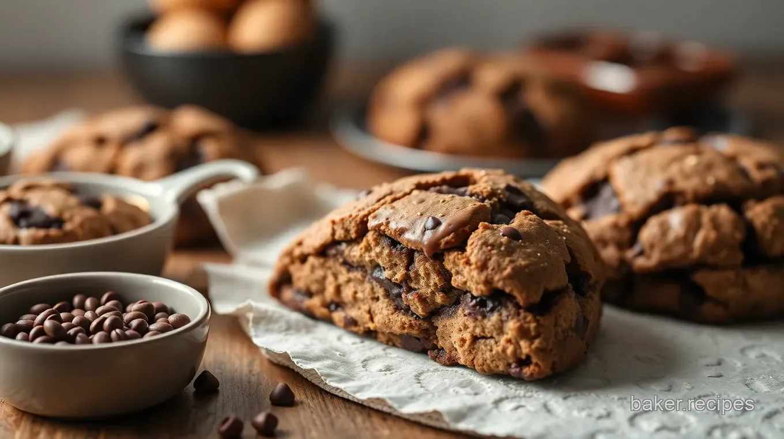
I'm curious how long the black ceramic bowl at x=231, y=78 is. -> Approx. 0.108 m
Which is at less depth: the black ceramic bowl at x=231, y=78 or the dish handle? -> The dish handle
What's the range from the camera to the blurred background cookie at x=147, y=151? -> Approx. 0.618 m
